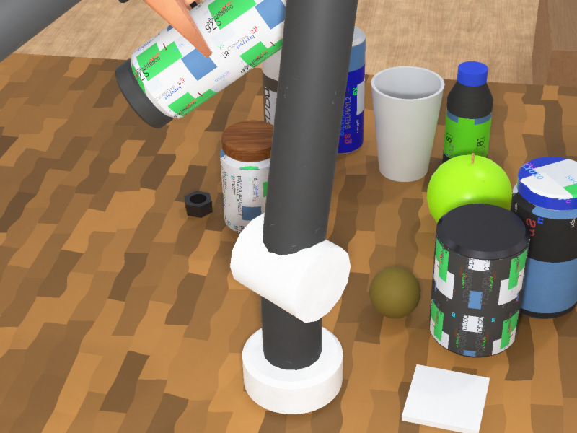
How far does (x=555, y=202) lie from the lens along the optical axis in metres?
0.827

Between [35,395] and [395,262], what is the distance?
1.138 ft

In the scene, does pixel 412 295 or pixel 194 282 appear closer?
pixel 412 295

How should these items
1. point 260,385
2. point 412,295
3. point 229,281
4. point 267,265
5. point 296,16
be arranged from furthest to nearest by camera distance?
point 229,281, point 412,295, point 260,385, point 267,265, point 296,16

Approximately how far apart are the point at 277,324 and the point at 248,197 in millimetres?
220

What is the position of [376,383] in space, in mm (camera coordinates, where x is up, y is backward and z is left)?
(-135, -841, -72)

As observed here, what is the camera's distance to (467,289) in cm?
82.0

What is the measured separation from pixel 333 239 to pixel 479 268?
224 mm

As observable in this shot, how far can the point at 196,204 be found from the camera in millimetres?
1032

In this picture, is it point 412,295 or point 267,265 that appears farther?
point 412,295

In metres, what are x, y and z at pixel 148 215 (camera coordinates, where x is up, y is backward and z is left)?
(0.001, -1.042, 0.141)

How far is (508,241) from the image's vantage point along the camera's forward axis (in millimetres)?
810

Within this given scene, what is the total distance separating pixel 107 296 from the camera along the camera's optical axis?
0.939m

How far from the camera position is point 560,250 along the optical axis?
2.791 feet

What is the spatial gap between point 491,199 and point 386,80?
7.53 inches

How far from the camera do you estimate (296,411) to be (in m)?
0.808

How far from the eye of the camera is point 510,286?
2.693 ft
